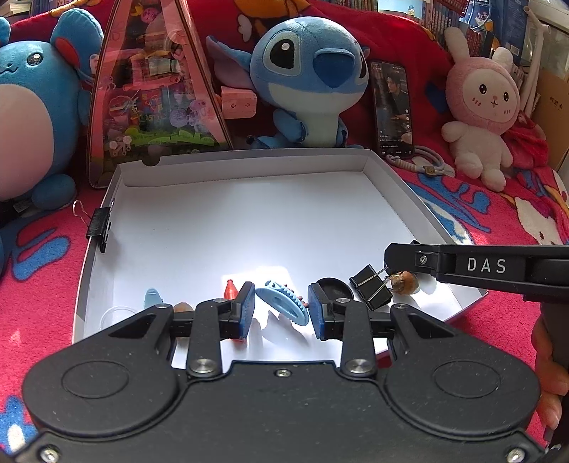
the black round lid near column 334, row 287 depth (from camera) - 19 cm.
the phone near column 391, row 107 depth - 37 cm.
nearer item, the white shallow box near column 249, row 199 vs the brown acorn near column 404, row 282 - The brown acorn.
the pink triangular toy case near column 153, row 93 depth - 22 cm.
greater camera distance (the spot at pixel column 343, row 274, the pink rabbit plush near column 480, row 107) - The pink rabbit plush near column 480, row 107.
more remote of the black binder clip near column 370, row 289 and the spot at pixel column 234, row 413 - The black binder clip near column 370, row 289.
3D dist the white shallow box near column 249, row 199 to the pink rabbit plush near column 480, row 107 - 44 cm.
